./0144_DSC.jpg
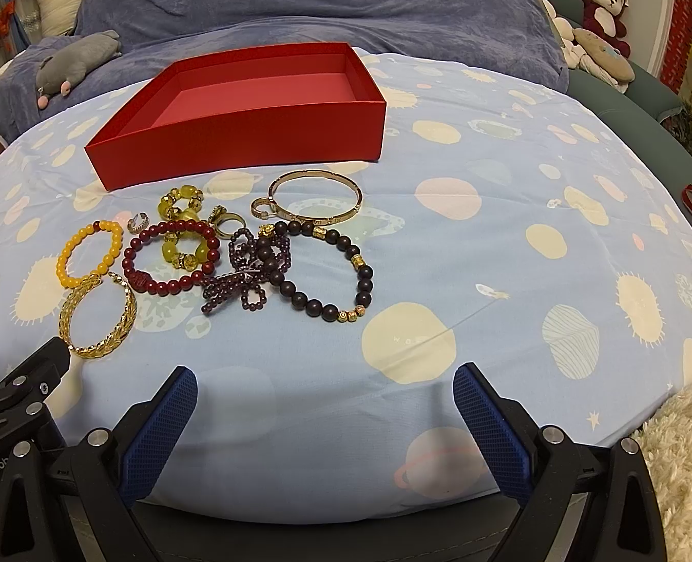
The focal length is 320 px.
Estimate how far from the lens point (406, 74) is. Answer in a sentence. Its depth is about 38.1 centimeters.
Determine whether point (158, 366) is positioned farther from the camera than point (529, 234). No.
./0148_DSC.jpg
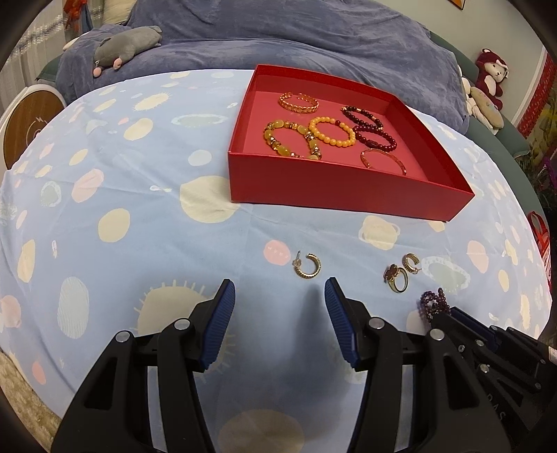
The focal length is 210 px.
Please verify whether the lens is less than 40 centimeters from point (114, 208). Yes.
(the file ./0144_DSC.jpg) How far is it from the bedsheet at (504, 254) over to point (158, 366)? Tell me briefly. 20.6 centimeters or so.
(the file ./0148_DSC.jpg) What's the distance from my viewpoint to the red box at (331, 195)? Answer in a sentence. The red box at (331, 195) sits about 15.9 centimeters away.
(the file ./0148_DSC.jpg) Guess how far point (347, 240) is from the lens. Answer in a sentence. I'd estimate 16.0 centimeters.
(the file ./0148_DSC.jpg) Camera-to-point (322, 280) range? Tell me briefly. Approximately 14.1 centimeters.
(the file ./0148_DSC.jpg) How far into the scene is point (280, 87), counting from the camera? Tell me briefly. 28.7 centimeters, roughly.
